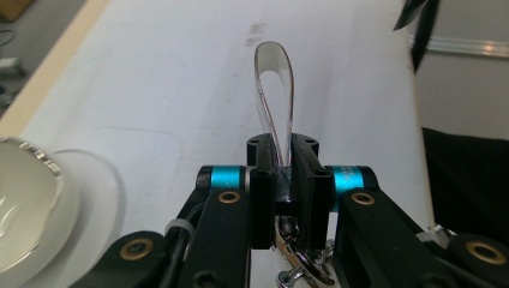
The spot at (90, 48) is zero centimetres above the table.
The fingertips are sixteen centimetres off the table.
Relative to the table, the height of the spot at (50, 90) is zero centimetres.
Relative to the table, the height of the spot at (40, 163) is eight centimetres.
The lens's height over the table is twenty-seven centimetres.
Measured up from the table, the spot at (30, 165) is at seven centimetres.
